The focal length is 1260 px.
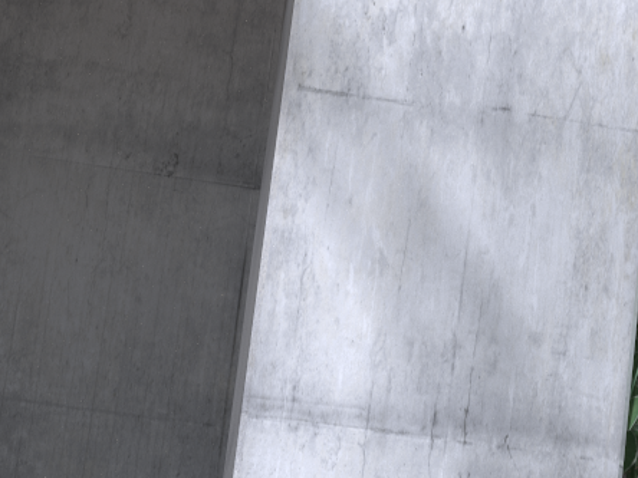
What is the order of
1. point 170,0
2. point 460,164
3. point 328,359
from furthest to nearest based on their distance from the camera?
point 170,0, point 460,164, point 328,359

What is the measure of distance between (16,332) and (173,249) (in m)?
0.68

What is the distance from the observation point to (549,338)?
1.37m

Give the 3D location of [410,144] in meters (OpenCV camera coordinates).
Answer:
(0.10, -0.10, 1.42)

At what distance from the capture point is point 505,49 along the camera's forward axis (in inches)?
57.9

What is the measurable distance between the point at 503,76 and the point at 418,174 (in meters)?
0.15

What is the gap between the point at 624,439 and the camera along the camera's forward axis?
134 centimetres

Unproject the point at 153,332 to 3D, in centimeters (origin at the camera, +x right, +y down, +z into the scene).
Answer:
(-63, 34, 481)

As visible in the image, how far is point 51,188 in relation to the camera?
195 inches

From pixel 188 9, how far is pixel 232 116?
47cm

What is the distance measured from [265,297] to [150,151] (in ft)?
12.4

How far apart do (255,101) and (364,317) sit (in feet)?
12.7

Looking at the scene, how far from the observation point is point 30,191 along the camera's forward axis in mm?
4942

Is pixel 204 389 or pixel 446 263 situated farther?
pixel 204 389

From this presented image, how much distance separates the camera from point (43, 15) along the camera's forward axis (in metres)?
5.18

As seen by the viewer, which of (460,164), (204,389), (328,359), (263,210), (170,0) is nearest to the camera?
(328,359)

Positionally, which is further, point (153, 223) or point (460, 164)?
point (153, 223)

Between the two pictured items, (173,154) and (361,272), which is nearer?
(361,272)

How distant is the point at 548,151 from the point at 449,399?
296mm

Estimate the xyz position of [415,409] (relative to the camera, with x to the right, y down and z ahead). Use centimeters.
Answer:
(10, 18, 132)

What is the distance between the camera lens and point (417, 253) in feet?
4.53

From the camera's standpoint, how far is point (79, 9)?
5208mm

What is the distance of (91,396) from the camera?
15.4 ft
